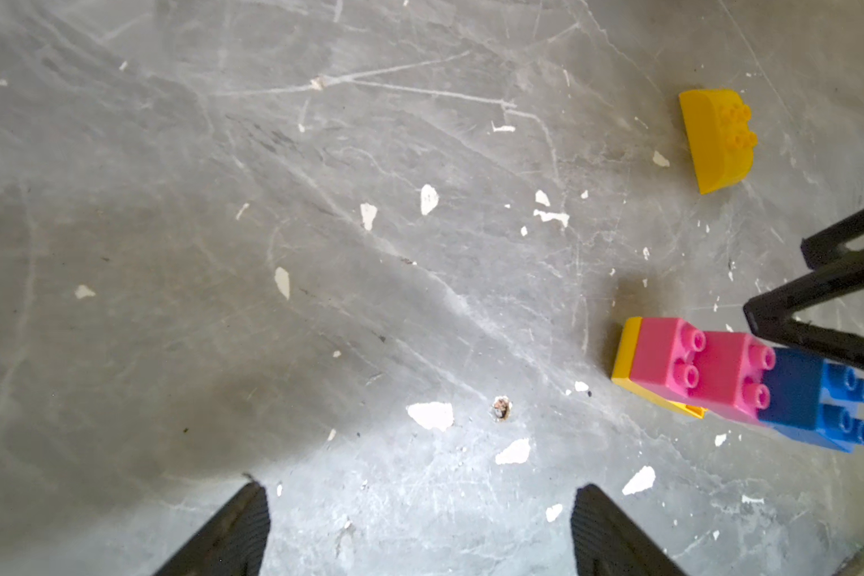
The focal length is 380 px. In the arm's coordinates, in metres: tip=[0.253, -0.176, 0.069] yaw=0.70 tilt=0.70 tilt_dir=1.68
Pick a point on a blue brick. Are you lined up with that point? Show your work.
Blue brick: pixel (816, 389)
Spot straight below the gripper: (349, 442)
Gap right in the picture: about 0.165 m
Gap up in the picture: about 0.018 m
Picture right, in the arm's axes = (cos(yaw), sin(yaw)) = (cos(0.70), sin(0.70)) = (0.765, 0.644)
Picture up, in the arm's axes = (-sin(yaw), cos(yaw)) = (-0.644, 0.765)
Move = gap right * picture right + gap up * picture up = 0.165 * (0.765, 0.644) + 0.018 * (-0.644, 0.765) = (0.115, 0.120) m
Target = tip + move = (0.253, -0.176) + (0.115, 0.120) = (0.368, -0.056) m
Distance to move = sqrt(0.115^2 + 0.120^2) = 0.166 m
Lined up (within 0.02 m)? 0.166 >= 0.02, so no
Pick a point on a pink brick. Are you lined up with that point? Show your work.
Pink brick: pixel (666, 370)
Spot straight below the gripper: (349, 442)
Gap right in the picture: about 0.139 m
Gap up in the picture: about 0.023 m
Picture right, in the arm's axes = (cos(yaw), sin(yaw)) = (cos(0.70), sin(0.70)) = (0.765, 0.644)
Picture up, in the arm's axes = (-sin(yaw), cos(yaw)) = (-0.644, 0.765)
Move = gap right * picture right + gap up * picture up = 0.139 * (0.765, 0.644) + 0.023 * (-0.644, 0.765) = (0.092, 0.107) m
Target = tip + move = (0.253, -0.176) + (0.092, 0.107) = (0.345, -0.069) m
Distance to move = sqrt(0.092^2 + 0.107^2) = 0.141 m
Lined up (within 0.02 m)? 0.141 >= 0.02, so no
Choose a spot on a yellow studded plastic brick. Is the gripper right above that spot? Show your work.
Yellow studded plastic brick: pixel (722, 139)
Spot straight below the gripper: (349, 442)
Gap right in the picture: about 0.224 m
Gap up in the picture: about 0.148 m
Picture right, in the arm's axes = (cos(yaw), sin(yaw)) = (cos(0.70), sin(0.70)) = (0.765, 0.644)
Picture up, in the arm's axes = (-sin(yaw), cos(yaw)) = (-0.644, 0.765)
Move = gap right * picture right + gap up * picture up = 0.224 * (0.765, 0.644) + 0.148 * (-0.644, 0.765) = (0.076, 0.257) m
Target = tip + move = (0.253, -0.176) + (0.076, 0.257) = (0.329, 0.081) m
Distance to move = sqrt(0.076^2 + 0.257^2) = 0.268 m
Lined up (within 0.02 m)? 0.268 >= 0.02, so no
